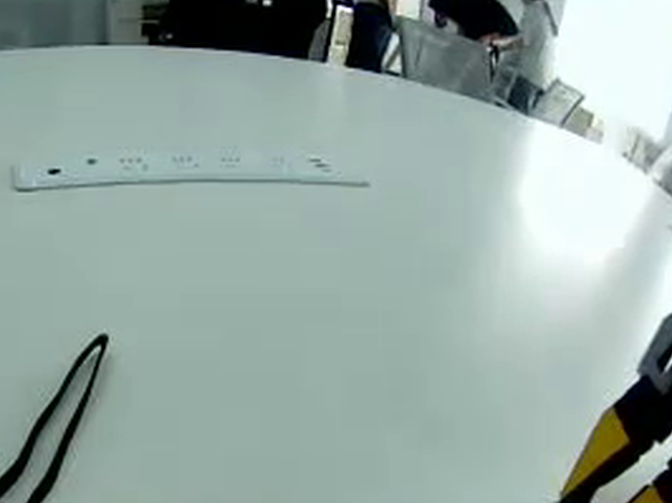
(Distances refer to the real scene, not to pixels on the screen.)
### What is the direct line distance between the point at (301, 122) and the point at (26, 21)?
approx. 1.353 m

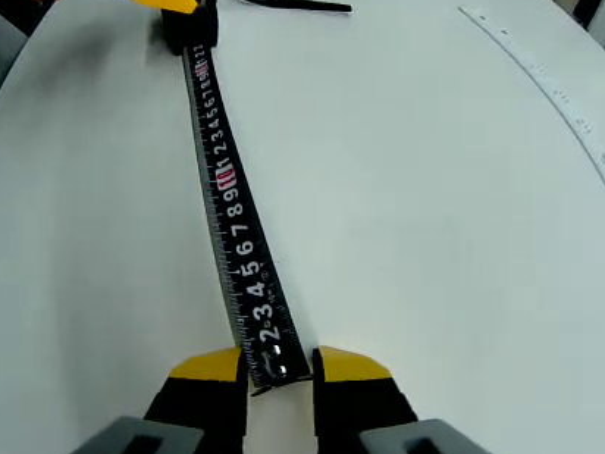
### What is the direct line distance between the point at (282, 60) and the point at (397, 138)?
approx. 0.105 m

